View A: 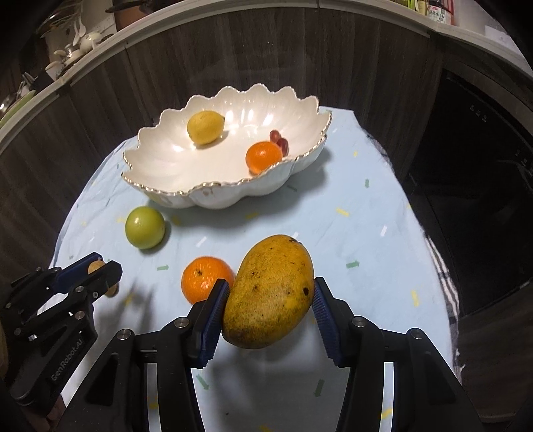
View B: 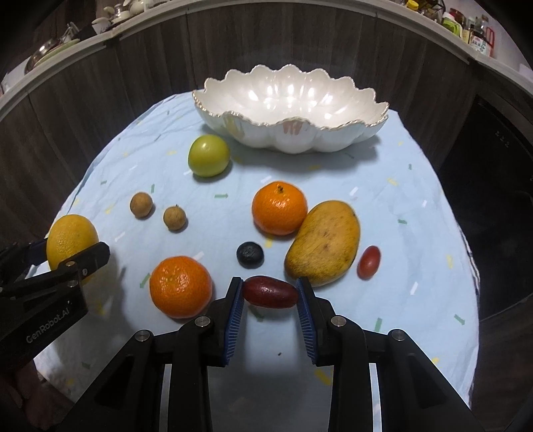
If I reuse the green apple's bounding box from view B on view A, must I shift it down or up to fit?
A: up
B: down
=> B
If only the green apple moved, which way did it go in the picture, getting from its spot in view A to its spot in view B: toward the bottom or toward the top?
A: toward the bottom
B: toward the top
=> B
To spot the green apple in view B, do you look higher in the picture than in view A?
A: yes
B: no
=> A
